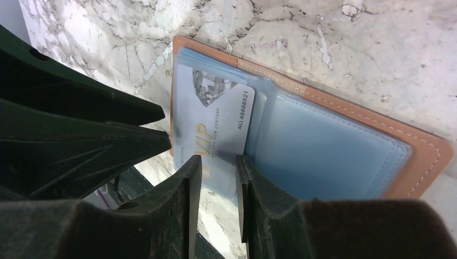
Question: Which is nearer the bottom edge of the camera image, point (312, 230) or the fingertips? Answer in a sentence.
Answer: Point (312, 230) is closer to the bottom edge than the fingertips.

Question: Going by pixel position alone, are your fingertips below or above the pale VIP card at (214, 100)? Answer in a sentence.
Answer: In the camera image, the fingertips are below the pale VIP card at (214, 100).

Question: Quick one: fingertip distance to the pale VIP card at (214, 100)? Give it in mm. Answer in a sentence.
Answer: Measured at the fingertips, my distance to the pale VIP card at (214, 100) is 38 millimetres.

